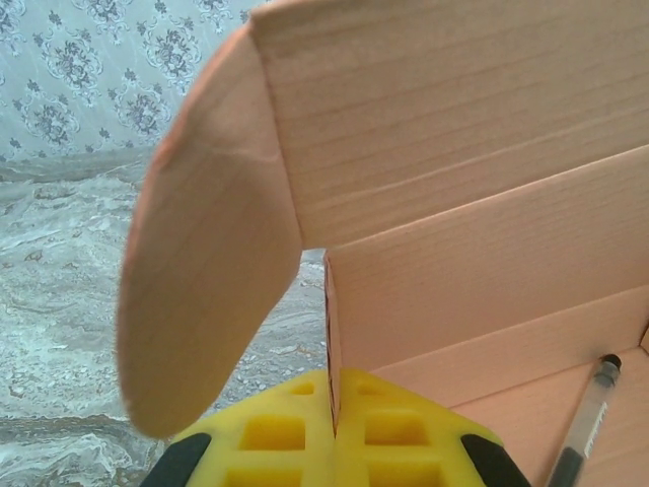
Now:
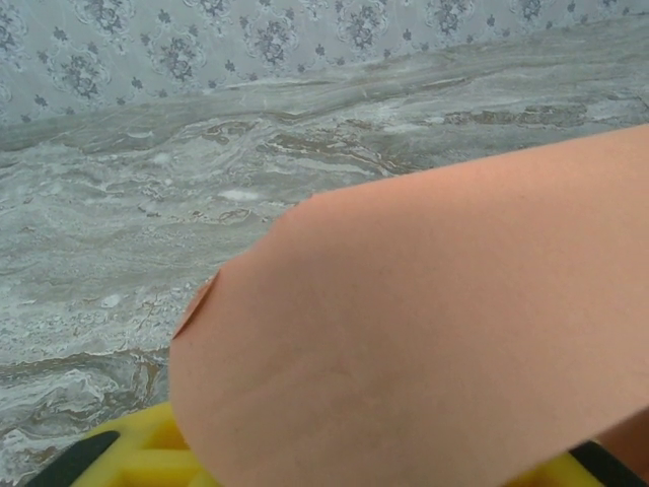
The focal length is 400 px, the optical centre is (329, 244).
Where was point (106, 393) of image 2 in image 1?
[119, 468]
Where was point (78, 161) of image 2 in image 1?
[129, 198]
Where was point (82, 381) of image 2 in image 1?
[97, 450]
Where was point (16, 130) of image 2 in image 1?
[79, 160]
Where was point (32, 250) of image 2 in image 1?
[72, 288]
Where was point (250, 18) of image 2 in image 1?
hidden
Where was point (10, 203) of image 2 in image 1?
[61, 235]
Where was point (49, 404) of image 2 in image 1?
[59, 472]
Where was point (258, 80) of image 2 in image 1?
hidden
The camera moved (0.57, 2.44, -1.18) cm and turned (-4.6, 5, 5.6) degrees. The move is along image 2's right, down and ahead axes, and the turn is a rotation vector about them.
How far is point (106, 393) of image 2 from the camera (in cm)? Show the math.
Same point in image 1: (119, 468)
Lens distortion: small
With the camera's turn undone = (119, 468) rotated by (4.6, -5, -5.6) degrees = (105, 458)
Shift in y = 458 − 393 = 65 px
Pixels from centre = 458 − 244 = 214 px
Depth = (focal length × move down − pixels from centre × move ahead) / shift = (400 × 2.44 − 214 × (-1.18)) / 65 = (976 − (-252.52)) / 65 = 1228.52 / 65 = 18.9 cm
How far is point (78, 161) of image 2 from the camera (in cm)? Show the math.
Same point in image 1: (129, 198)
Lens distortion: small
With the camera's turn undone = (129, 198) rotated by (4.6, -5, -5.6) degrees = (75, 185)
Shift in y = 185 − 161 = 24 px
Pixels from centre = 185 − 244 = -59 px
Depth = (focal length × move down − pixels from centre × move ahead) / shift = (400 × 2.44 − (-59) × (-1.18)) / 24 = (976 − 69.62) / 24 = 906.38 / 24 = 37.8 cm
